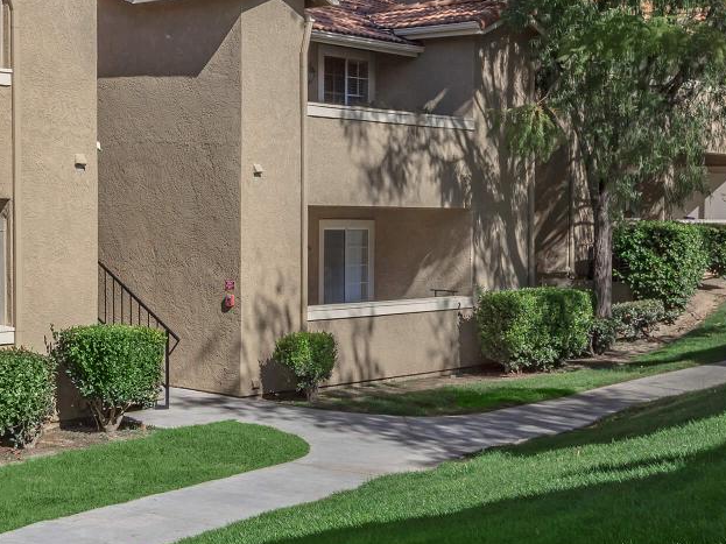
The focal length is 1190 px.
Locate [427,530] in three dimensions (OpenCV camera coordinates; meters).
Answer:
(0.47, 1.87, 8.65)

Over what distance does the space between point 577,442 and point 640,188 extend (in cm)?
1291

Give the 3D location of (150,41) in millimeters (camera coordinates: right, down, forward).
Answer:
(-3243, -3535, 18183)

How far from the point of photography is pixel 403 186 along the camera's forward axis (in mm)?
20117

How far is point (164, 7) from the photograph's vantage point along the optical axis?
1803cm

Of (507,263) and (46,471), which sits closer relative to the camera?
(46,471)

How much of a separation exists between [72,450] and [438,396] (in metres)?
6.36

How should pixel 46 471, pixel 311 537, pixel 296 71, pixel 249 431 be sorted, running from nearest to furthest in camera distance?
pixel 311 537 → pixel 46 471 → pixel 249 431 → pixel 296 71

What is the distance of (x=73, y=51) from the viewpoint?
590 inches

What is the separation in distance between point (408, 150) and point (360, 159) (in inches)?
43.2

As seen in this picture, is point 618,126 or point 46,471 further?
point 618,126

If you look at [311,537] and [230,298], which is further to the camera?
[230,298]

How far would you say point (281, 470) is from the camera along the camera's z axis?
43.2ft

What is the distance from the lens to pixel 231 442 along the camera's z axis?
46.5ft

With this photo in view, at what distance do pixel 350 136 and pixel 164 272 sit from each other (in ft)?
12.3

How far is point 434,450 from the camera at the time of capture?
1449 cm

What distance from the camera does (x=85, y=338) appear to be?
14.5m

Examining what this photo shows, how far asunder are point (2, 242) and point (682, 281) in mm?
15564

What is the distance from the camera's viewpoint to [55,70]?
48.4 ft

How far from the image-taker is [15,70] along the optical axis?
1427 centimetres

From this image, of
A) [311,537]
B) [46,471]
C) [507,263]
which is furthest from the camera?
[507,263]

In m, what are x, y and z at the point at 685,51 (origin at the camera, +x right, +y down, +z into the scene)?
(4.57, -3.12, 16.50)

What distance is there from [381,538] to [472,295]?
12.9 metres
